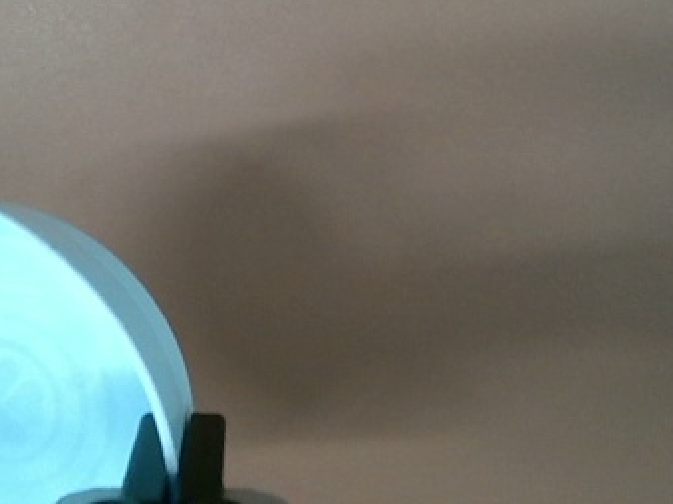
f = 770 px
**Question:** In terms of distance from the camera, does pixel <628, 18> exceed pixel <16, 477>? Return a boolean.
**Answer:** True

**Question:** As seen in the photo, which lies farther from the camera: pixel <463, 489> or pixel <108, 16>?
**Answer:** Pixel <463, 489>.

**Question:** Determine the distance from pixel <628, 18> to pixel <332, 247>.
**Answer:** 12.5 cm.

**Question:** Between pixel <415, 30> and pixel <16, 477>, how far is it?
**Answer:** 18.4 cm.

